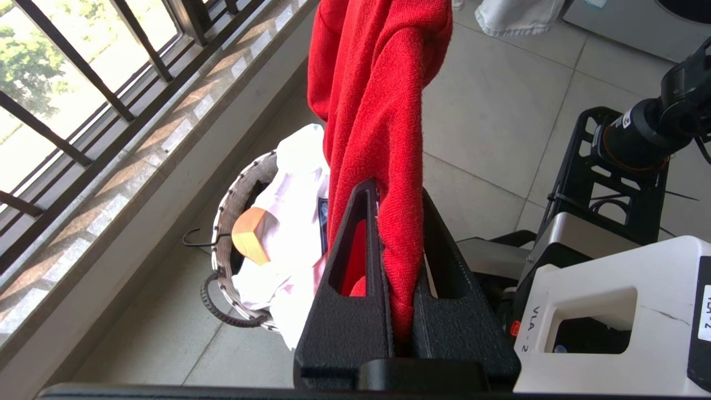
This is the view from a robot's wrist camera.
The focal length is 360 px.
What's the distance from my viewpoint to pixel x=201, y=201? 1.070m
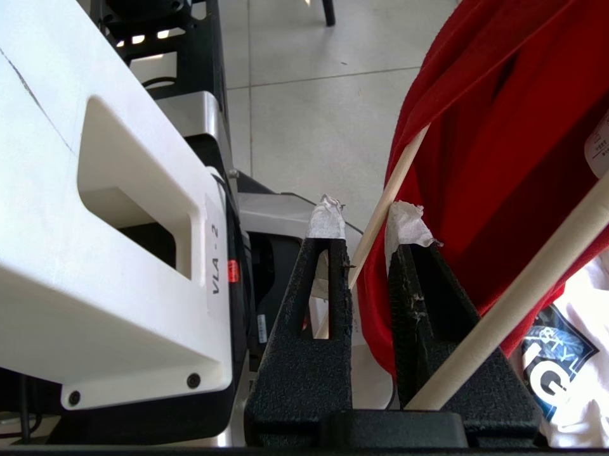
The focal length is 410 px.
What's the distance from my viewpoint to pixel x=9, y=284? 0.152m
